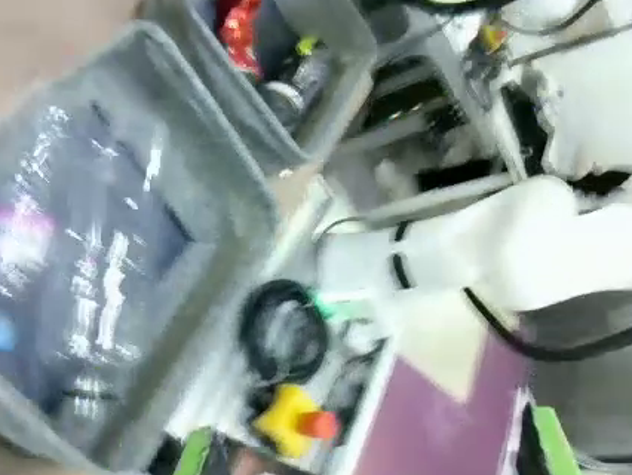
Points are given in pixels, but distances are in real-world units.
distance from the point at 450,290 to the point at 89,364 - 529 mm
farther from lens, the point at 168,46 or the point at 493,106 - the point at 493,106
distant one of the point at 573,275, the point at 89,364 - the point at 573,275
lens-to-point at 450,290 distance - 761 mm
